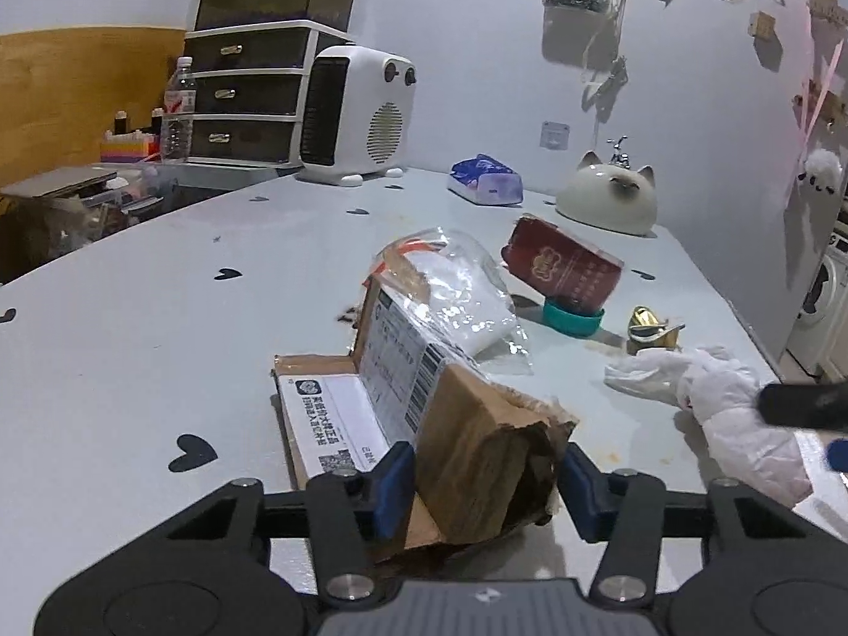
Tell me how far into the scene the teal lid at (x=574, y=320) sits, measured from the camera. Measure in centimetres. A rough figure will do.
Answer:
approximately 35 centimetres
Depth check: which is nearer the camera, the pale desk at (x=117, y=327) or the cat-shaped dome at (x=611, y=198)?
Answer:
the pale desk
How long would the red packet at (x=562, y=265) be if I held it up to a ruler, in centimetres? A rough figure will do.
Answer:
approximately 9 centimetres
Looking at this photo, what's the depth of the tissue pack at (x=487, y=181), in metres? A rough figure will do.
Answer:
approximately 0.71 metres
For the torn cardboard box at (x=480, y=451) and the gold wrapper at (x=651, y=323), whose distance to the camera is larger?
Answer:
the gold wrapper
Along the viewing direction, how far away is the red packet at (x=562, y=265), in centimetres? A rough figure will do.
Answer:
approximately 34 centimetres
